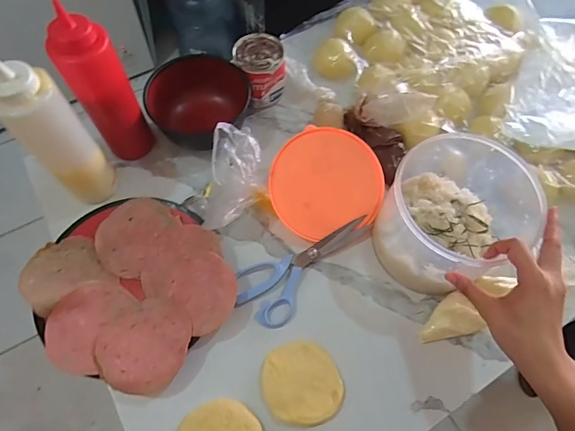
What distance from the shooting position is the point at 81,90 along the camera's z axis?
0.441 metres

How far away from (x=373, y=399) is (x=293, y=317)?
129 millimetres

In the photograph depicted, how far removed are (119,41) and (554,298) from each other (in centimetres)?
169.5

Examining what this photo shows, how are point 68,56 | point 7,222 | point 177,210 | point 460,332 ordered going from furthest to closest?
point 7,222 > point 177,210 > point 460,332 > point 68,56

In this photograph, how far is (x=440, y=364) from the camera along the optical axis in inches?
18.01

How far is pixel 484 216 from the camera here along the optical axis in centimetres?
48.3

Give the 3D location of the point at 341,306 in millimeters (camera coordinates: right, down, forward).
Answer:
(67, 114, 482)

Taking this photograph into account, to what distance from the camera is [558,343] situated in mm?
334

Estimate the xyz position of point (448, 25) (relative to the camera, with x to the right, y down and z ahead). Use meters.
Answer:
(0.265, -0.314, 0.639)

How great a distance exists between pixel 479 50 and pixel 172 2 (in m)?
1.322

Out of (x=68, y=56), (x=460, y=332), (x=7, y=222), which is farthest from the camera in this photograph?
(x=7, y=222)

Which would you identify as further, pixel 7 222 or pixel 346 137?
pixel 7 222

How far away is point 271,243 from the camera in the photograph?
518 millimetres

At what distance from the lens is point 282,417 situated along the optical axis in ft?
1.373

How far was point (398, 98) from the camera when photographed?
1.719 feet

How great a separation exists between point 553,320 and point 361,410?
222mm

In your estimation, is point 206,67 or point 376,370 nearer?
point 376,370

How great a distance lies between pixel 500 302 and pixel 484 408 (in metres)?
1.106

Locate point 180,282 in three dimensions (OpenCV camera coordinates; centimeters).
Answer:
(-13.2, 8.3, 47.6)

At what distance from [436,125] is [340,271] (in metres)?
0.260

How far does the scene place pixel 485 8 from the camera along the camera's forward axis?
675mm

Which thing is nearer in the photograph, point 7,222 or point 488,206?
point 488,206

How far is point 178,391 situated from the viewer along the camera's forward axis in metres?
0.438
